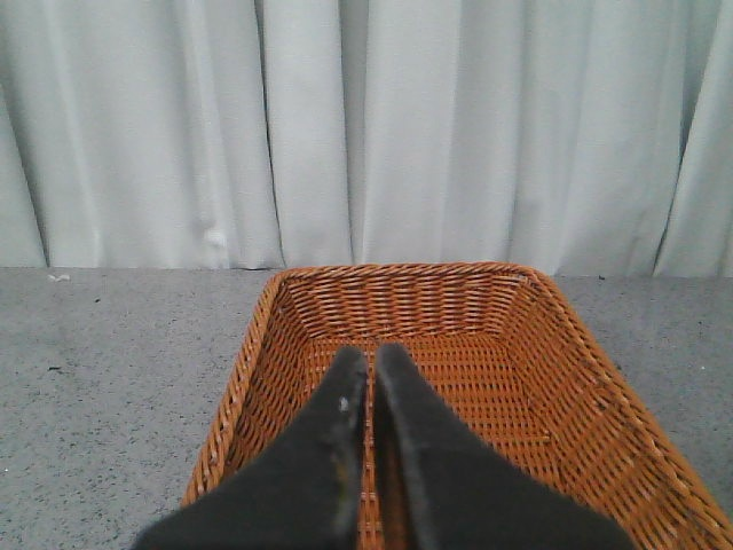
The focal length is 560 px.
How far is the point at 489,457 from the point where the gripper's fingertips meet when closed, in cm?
4.9

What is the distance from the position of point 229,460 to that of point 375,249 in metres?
0.387

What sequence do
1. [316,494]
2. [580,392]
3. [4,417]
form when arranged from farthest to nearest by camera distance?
[4,417] → [580,392] → [316,494]

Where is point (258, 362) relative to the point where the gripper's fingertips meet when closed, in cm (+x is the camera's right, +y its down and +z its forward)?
(-7.3, 4.2, 26.6)

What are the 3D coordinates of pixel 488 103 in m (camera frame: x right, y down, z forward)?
(0.126, -0.154, 0.589)

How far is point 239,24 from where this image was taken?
558mm

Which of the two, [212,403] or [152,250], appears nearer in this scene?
[212,403]

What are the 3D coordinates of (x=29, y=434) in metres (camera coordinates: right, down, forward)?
(-0.242, 0.131, 0.408)

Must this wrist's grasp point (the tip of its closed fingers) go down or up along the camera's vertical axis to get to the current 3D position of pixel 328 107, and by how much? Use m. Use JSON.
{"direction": "up", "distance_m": 0.182}

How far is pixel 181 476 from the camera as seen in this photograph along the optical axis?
0.369 meters

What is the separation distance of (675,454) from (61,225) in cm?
66.6

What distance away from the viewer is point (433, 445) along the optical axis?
0.240 feet

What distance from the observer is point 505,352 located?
47.6 cm

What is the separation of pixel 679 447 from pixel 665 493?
0.134 meters

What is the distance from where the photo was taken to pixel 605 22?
1.765 ft

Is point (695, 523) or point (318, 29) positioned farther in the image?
point (318, 29)

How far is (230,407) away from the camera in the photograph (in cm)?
32.9

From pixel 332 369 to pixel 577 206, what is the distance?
571mm

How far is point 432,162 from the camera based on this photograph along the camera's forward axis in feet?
1.997

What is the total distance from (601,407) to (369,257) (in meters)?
0.360

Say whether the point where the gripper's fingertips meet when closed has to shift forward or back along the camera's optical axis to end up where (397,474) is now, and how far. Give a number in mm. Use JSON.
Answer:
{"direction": "back", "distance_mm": 44}

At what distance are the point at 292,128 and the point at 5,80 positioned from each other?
317mm

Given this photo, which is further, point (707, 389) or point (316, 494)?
point (707, 389)

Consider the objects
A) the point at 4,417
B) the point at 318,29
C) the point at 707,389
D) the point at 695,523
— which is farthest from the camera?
the point at 318,29

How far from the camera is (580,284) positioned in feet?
2.088

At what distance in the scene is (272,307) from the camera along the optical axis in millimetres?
455

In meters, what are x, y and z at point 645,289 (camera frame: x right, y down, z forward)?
(0.305, 0.041, 0.624)
